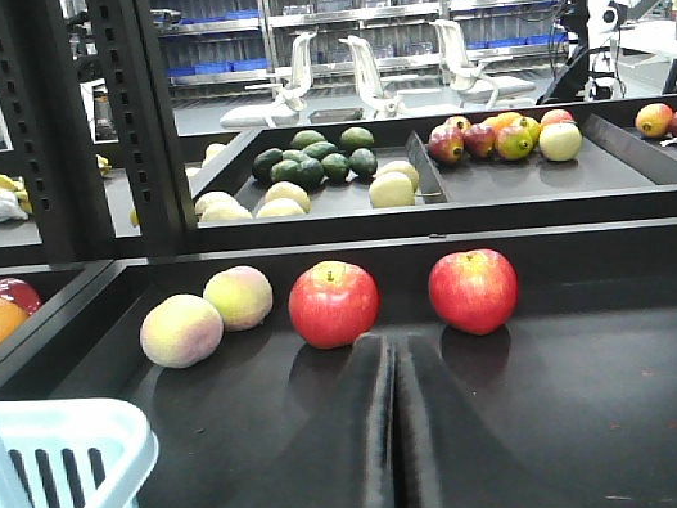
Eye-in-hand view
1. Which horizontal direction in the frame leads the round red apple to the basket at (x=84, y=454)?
left
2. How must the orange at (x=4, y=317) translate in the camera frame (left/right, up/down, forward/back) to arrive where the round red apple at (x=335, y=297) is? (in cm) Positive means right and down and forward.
[35.7, -2.2, -2.1]
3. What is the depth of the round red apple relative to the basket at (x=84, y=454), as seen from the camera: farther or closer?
farther
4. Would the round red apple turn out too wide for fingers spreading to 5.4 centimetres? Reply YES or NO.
YES
